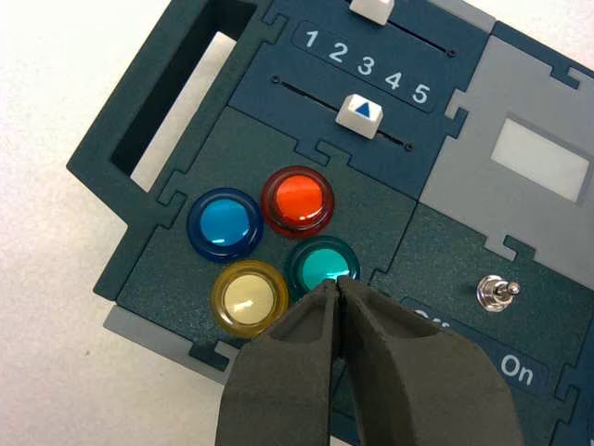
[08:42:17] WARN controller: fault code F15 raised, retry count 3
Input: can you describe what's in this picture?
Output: a dark panel made of interlocking pieces sits at an angle on a pale speckled surface. it has four round coloured buttons, a couple of sliders, a small white screen-like window and a metal toggle switch, with a cut-out handle on one side. dark gripper fingers reach in from the bottom edge.
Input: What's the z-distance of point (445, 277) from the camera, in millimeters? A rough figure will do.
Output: 180
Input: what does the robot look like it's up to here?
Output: it seems to be getting ready to work the controls on the panel, maybe by pressing a button.
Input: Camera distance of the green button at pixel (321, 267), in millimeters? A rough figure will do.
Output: 167
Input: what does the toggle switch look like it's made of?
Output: it looks like shiny metal.
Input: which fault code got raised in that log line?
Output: the fault code was F15.
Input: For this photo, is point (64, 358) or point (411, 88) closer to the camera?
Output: point (411, 88)
